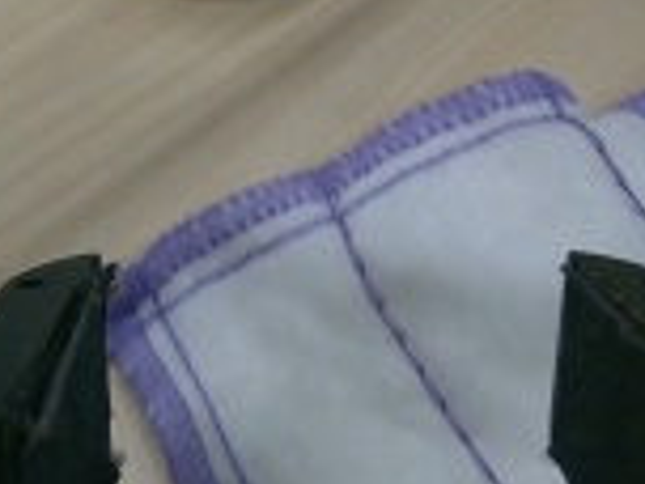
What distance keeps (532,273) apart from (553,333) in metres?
0.012

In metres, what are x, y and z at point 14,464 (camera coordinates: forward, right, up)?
(0.070, -0.024, -0.017)

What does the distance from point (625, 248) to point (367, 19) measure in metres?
0.072

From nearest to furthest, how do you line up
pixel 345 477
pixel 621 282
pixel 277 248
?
pixel 621 282, pixel 345 477, pixel 277 248

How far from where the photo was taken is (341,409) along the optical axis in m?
0.150

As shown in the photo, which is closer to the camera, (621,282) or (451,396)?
(621,282)

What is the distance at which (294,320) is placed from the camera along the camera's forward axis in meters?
0.158

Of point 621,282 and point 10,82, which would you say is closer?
point 621,282

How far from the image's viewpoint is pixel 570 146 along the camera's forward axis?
18.4 cm

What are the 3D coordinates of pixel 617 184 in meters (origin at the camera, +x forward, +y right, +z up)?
(0.180, 0.056, 0.011)

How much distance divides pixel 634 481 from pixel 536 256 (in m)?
0.086

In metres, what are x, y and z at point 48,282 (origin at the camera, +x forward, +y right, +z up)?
(0.095, -0.029, -0.004)

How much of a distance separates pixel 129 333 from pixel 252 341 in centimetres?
2.1

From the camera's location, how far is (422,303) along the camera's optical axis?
16.2 centimetres

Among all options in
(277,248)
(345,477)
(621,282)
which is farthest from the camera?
(277,248)

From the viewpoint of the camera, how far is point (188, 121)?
0.180 m

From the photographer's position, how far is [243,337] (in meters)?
0.155

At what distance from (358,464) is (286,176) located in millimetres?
57

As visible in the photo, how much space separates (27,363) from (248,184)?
97 millimetres

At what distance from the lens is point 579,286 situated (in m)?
0.098

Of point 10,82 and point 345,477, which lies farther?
point 10,82

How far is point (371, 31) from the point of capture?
19.7 centimetres

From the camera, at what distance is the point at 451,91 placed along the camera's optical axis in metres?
0.189
